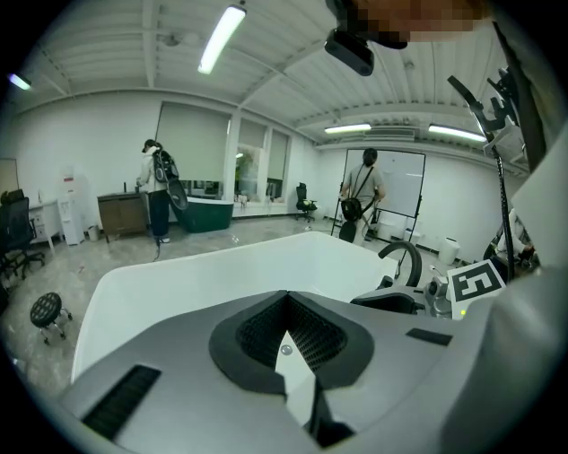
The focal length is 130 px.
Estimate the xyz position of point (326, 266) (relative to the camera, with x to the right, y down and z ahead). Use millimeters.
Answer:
(355, 339, 1092)

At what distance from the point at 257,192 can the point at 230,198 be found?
0.844 m

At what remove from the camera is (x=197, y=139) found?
2243mm

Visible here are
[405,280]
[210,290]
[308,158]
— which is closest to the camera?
[210,290]

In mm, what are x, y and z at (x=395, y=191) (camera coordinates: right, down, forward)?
(1554, -492, 1542)

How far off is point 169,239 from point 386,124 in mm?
4963

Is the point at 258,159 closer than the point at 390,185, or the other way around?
the point at 390,185

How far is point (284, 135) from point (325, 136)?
139.6 cm

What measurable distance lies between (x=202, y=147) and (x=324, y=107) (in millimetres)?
2742

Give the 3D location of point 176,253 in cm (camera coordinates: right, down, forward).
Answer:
(-140.8, 35.1, 149.1)

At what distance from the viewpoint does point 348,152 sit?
1.902 m

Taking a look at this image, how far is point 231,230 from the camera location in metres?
2.575

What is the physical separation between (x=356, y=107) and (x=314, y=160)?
2.405 meters

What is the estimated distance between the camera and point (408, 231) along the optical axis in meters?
2.461

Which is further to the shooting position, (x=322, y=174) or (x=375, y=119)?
(x=322, y=174)

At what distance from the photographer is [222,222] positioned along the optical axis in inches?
95.39

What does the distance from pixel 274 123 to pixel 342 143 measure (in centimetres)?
208.0

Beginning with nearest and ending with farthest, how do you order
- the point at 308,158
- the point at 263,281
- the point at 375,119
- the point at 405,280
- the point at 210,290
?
the point at 210,290 → the point at 263,281 → the point at 405,280 → the point at 375,119 → the point at 308,158

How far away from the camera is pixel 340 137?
358.3cm

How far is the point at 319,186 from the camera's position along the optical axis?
4.700 meters

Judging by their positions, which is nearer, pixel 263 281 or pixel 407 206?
pixel 263 281

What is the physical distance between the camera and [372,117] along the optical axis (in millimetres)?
2226

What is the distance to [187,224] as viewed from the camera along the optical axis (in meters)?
2.036
